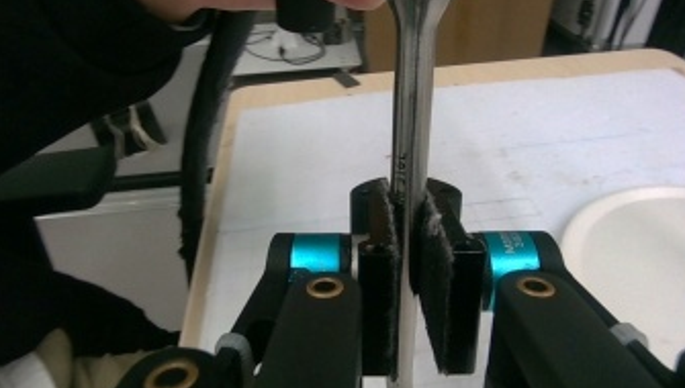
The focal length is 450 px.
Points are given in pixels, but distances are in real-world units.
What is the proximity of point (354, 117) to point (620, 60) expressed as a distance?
15.42 inches

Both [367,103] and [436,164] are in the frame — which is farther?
[367,103]

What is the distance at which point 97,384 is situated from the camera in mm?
370

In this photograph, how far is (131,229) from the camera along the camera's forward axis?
1.392 meters

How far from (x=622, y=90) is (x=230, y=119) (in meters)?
0.427

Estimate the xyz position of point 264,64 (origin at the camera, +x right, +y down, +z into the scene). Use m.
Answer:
(-0.363, -0.611, 2.108)

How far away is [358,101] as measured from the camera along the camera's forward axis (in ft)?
1.615

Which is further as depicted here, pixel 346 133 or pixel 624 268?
pixel 346 133

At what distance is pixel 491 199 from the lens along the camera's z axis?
34.5 centimetres

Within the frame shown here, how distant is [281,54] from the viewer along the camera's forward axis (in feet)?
7.147

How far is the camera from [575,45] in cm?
209.2

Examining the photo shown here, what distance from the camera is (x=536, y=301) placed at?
64 millimetres

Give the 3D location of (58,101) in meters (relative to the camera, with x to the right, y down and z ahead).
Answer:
(-0.165, -0.054, 0.263)

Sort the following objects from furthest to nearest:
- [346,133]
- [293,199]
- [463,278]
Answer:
[346,133] > [293,199] > [463,278]

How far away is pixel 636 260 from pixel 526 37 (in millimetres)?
1849

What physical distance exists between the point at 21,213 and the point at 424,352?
14.16 inches

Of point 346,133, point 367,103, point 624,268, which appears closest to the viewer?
point 624,268

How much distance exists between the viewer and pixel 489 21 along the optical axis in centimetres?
182.7

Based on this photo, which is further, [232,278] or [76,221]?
[76,221]

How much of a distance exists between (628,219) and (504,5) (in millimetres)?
1741

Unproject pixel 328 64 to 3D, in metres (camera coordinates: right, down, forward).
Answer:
(-0.063, -0.595, 2.046)

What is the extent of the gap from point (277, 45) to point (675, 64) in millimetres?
1959

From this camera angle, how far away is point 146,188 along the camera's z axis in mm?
1485
